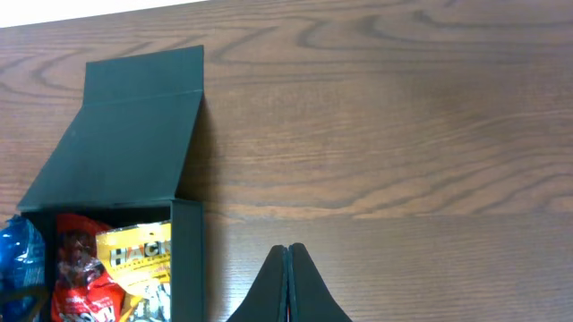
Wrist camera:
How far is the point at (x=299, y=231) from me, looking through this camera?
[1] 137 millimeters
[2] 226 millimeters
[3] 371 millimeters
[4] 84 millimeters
[3]
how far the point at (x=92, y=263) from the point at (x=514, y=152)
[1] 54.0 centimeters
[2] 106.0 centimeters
[1]
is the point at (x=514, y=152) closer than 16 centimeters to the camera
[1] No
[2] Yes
[1]
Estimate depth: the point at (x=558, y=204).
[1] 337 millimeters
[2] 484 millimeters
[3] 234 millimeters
[1]
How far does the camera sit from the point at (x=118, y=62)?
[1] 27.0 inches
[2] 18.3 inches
[2]
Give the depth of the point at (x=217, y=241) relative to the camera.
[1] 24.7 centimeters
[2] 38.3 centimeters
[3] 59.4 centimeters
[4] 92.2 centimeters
[2]
